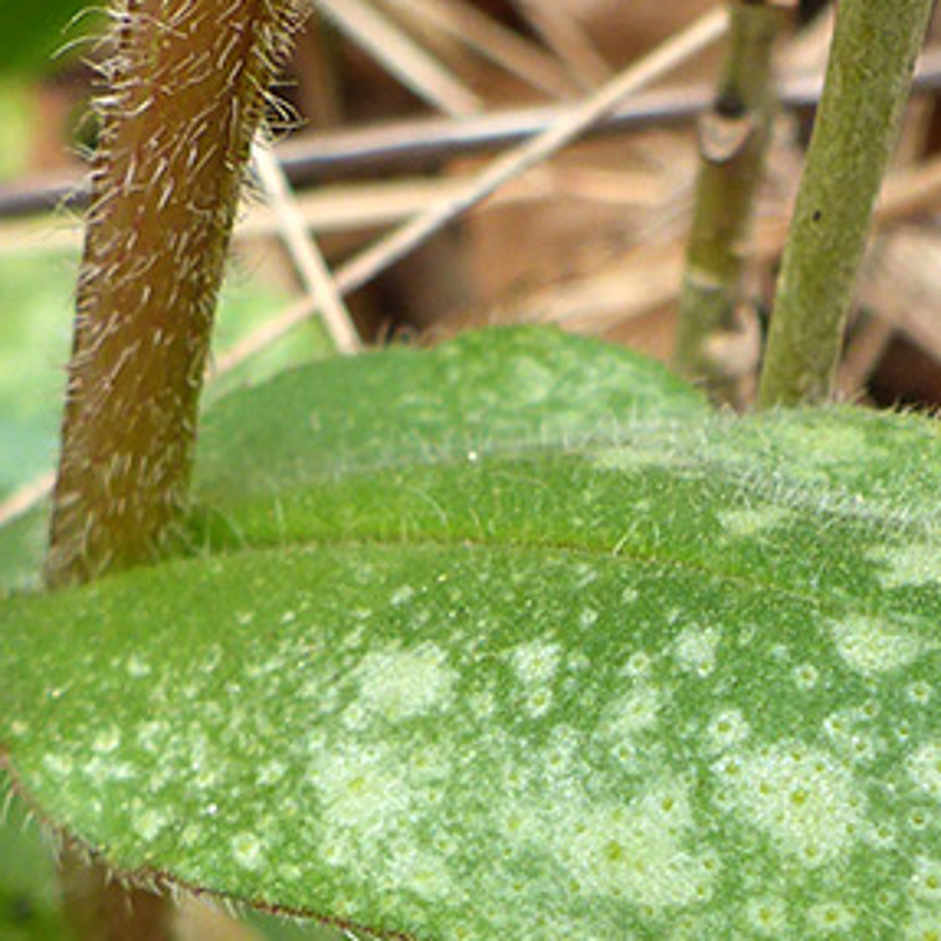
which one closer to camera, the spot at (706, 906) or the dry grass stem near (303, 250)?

spot at (706, 906)

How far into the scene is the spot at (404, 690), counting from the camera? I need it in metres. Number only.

0.102

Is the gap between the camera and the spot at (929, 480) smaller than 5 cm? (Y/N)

N

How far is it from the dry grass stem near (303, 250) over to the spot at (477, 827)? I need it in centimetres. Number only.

5.8

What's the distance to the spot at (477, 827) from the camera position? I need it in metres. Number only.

0.098

